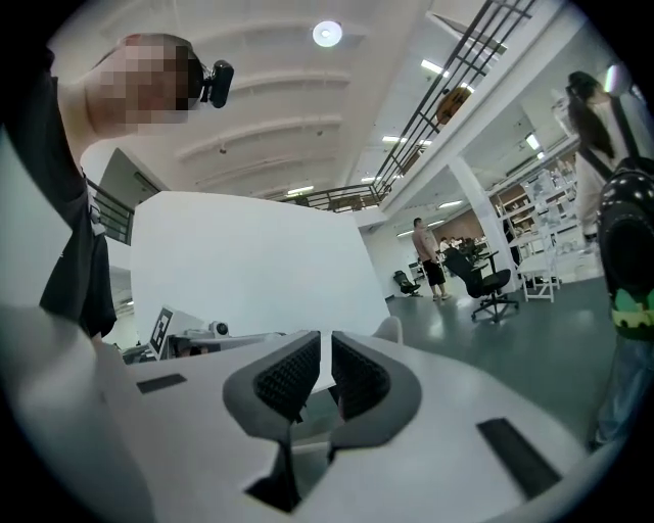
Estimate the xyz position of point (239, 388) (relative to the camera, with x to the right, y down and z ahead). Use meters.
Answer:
(-0.034, 0.053, 0.046)

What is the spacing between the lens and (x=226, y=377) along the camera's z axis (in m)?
0.049

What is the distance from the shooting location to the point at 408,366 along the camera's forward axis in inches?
2.21

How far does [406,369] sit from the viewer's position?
0.055 m

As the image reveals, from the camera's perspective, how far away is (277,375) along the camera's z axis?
0.068m

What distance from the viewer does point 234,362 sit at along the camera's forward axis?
61 mm

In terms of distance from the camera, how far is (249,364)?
6.2 cm

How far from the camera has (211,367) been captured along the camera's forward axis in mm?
52

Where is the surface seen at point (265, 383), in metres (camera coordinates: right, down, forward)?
(-0.028, 0.061, 0.059)

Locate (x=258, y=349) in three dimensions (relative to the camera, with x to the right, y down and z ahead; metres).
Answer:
(-0.039, 0.055, 0.079)

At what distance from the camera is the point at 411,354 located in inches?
2.53

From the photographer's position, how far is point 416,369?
0.053 m

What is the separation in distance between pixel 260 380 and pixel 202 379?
2.5 cm
